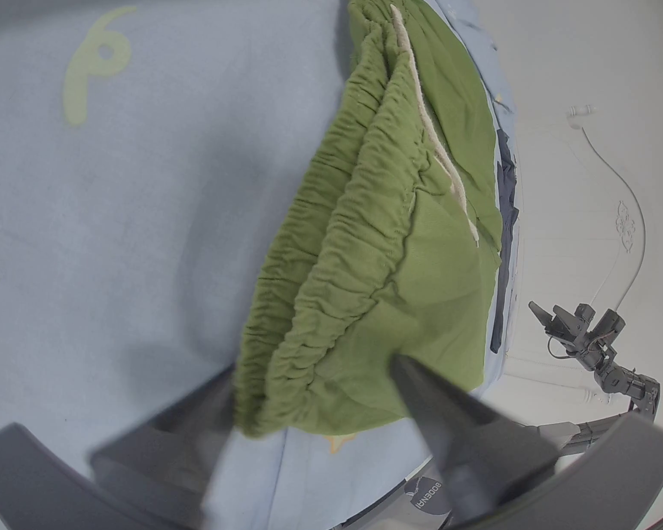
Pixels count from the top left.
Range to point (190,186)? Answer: ~63 mm
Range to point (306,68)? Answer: ~87 mm
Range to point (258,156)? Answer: ~78 mm
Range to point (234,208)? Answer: ~74 mm
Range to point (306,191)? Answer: ~85 mm
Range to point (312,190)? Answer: ~86 mm
